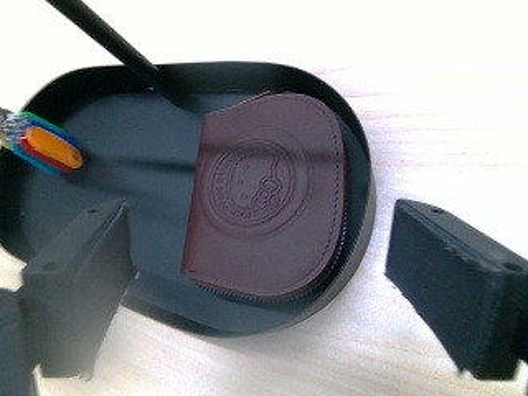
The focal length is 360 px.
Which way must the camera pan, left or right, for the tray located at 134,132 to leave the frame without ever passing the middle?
right
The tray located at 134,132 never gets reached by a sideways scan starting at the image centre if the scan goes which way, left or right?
right
